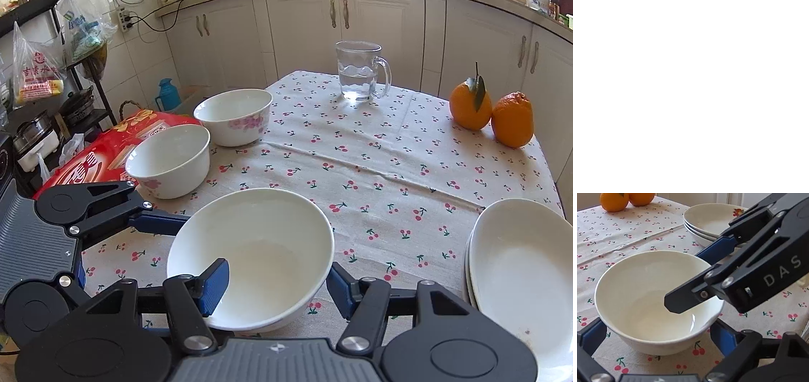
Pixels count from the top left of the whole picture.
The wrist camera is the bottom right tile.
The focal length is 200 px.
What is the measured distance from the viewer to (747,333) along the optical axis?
10.6 cm

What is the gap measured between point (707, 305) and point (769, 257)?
3.74 inches

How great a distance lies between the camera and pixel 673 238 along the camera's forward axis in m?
0.363

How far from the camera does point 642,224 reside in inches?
16.10

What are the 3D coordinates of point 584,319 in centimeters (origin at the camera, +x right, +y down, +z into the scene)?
(-12.2, 3.8, 19.9)

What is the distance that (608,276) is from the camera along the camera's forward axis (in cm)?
16.8

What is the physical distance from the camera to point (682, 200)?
4.136 ft

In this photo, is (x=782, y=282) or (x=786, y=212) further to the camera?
(x=786, y=212)

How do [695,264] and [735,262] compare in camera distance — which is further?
[695,264]

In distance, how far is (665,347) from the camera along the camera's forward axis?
0.128 metres

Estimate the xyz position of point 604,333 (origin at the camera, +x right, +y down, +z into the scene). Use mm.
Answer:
(-64, 35, 132)

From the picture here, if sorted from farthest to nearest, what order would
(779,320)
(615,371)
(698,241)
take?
(698,241) > (779,320) > (615,371)

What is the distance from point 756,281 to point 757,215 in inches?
3.61

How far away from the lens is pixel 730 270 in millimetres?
108

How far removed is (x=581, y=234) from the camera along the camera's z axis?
358 millimetres

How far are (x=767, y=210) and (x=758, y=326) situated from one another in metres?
0.127

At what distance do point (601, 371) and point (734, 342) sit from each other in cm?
7.6
